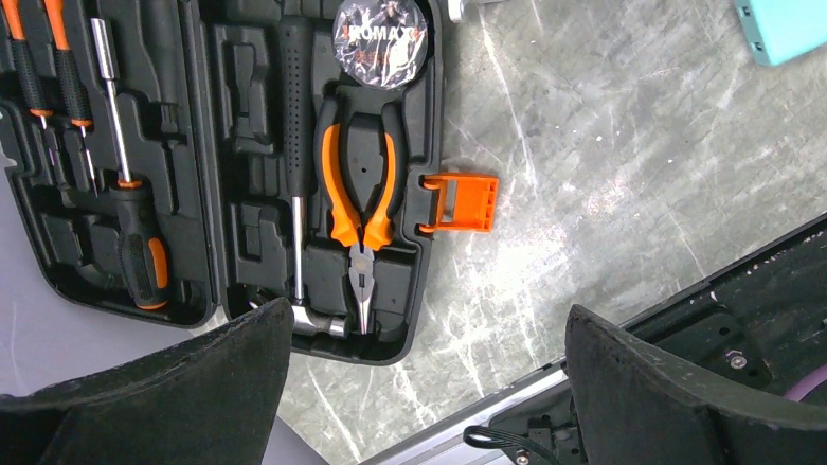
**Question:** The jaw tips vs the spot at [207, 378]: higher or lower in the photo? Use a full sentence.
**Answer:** The jaw tips are higher in the photo.

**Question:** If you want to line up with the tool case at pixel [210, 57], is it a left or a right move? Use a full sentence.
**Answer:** For alignment with the tool case at pixel [210, 57], the direction of travel is left.

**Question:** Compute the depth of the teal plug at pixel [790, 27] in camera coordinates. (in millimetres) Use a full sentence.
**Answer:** From the viewpoint of this photo, the teal plug at pixel [790, 27] is 207 millimetres away.

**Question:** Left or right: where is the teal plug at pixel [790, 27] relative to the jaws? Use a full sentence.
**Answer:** Relative to my fingers, the teal plug at pixel [790, 27] is on my right.

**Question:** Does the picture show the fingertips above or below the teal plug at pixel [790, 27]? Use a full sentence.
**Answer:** The fingertips appear below the teal plug at pixel [790, 27] in the picture.

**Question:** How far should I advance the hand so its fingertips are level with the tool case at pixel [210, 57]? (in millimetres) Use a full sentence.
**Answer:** The approach-axis offset between the TCP and the tool case at pixel [210, 57] is 172 millimetres.

